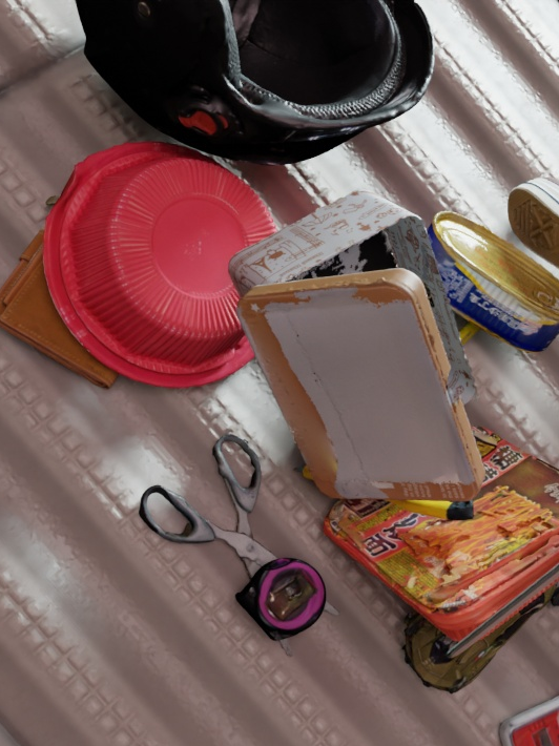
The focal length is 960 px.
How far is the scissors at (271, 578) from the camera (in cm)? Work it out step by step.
Edge pixels: (215, 442), (336, 613)
Real span across the view ~ 16.0 cm
Span in pixels = sqrt((336 - 215)**2 + (613 - 442)**2) = 209 px
Distance = focal length * real span / span in pixels = 960 * 16.0 / 209 = 73.5 cm
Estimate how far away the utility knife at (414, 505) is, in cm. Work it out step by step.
Edge pixels: (303, 477), (473, 513)
Real span across the view ~ 13.1 cm
Span in pixels = sqrt((473 - 303)**2 + (513 - 477)**2) = 174 px
Distance = focal length * real span / span in pixels = 960 * 13.1 / 174 = 72.3 cm
